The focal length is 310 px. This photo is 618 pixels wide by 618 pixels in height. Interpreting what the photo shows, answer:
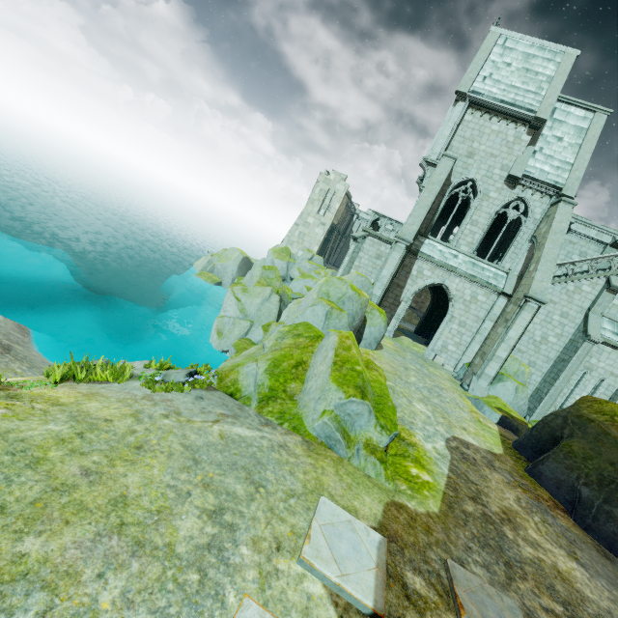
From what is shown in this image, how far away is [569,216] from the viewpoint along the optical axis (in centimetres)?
1703

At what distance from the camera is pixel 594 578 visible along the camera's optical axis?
6012mm

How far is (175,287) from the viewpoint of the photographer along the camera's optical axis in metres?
42.8

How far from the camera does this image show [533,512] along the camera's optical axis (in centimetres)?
739

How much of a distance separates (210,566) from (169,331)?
27.4 metres

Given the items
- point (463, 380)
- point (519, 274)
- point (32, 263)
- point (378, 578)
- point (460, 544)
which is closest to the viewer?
point (378, 578)

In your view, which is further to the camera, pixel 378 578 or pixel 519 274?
pixel 519 274

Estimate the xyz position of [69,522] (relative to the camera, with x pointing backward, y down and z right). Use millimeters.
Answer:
(-2812, 1947, -2184)

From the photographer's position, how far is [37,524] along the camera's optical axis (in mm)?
2701

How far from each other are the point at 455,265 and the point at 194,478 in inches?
773

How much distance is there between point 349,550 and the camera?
12.1 feet

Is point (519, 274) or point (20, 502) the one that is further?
point (519, 274)

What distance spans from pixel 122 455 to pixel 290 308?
81.0ft

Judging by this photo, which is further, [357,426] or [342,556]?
[357,426]

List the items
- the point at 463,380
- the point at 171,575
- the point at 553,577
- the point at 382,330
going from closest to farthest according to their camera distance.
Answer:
the point at 171,575 → the point at 553,577 → the point at 382,330 → the point at 463,380

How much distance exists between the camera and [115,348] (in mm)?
22219

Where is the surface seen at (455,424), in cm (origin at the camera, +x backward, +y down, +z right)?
(-1070, 400, 507)

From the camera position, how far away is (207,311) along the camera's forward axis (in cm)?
3503

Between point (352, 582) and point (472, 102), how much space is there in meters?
24.5

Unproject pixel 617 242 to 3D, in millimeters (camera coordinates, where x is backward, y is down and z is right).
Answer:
(-20094, -4301, 20062)

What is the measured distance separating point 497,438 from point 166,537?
12.0m

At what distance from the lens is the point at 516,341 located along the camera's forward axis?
609 inches

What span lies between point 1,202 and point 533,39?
94249 millimetres
